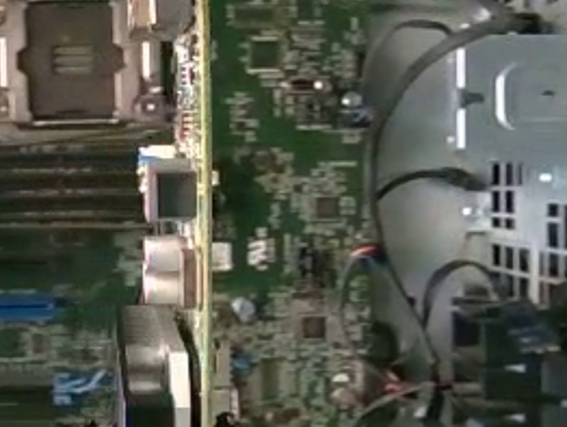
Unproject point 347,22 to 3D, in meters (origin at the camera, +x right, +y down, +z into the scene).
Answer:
(0.029, -0.092, 0.422)

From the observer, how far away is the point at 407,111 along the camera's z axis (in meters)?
0.436

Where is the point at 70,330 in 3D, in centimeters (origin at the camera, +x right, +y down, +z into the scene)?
(-10.1, 5.6, 39.7)

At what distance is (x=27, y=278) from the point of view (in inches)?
15.38

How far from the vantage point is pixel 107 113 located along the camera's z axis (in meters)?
0.394

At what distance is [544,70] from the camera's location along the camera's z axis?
35.7 cm

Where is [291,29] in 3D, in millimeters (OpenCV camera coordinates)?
(3, -88, 416)

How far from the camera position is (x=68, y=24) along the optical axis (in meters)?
0.390

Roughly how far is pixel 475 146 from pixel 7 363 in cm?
23.0

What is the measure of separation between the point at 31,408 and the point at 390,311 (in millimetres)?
181

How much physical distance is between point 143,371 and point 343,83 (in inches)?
11.96

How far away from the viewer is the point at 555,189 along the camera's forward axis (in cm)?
38.8

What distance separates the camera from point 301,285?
0.421 metres

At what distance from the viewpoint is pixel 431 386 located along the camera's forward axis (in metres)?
0.392

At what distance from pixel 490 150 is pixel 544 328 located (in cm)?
7.1

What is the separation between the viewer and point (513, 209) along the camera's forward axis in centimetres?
42.6

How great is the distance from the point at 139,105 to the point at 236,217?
71 millimetres

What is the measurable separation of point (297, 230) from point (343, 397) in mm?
84
